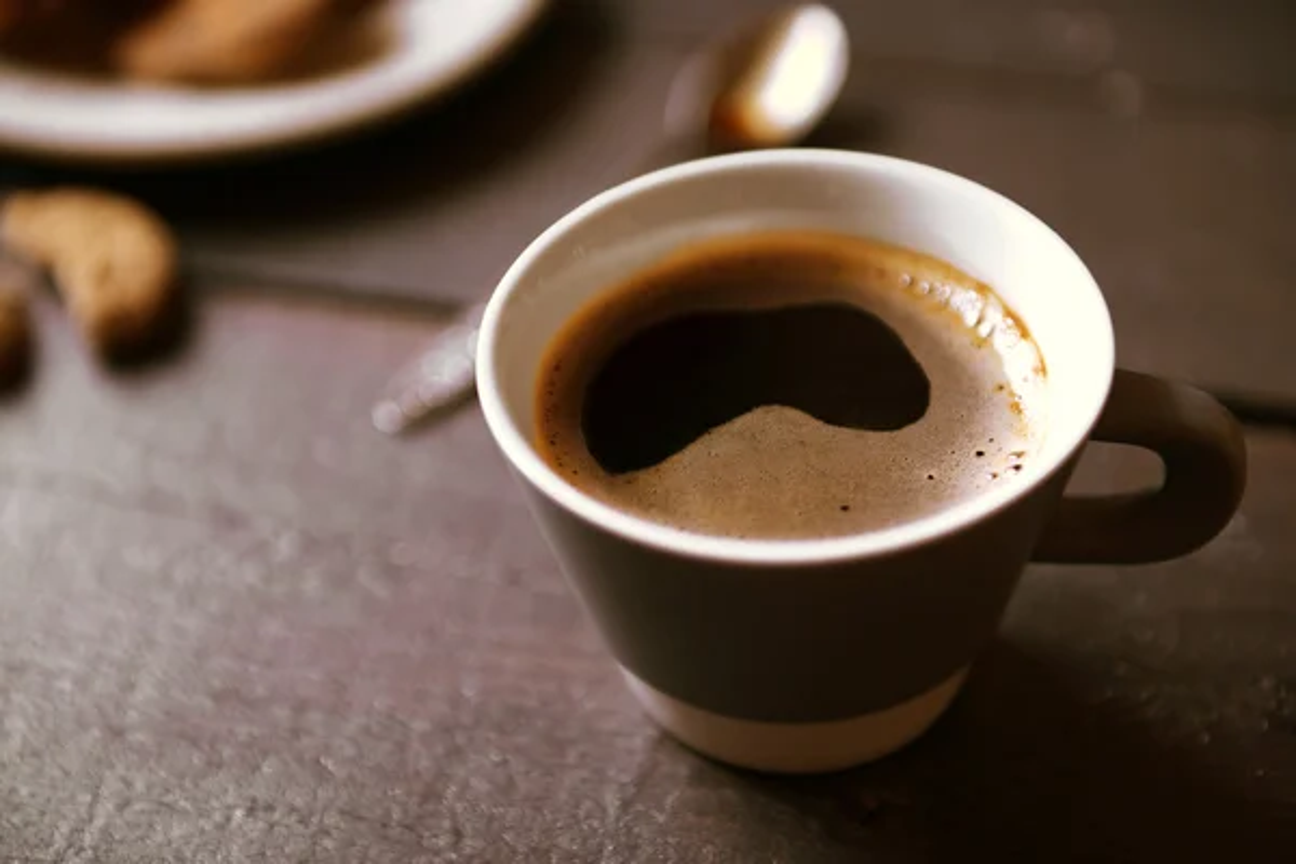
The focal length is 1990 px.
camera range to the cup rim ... 9.5 in
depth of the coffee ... 11.4 in
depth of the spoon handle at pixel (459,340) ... 14.0 in
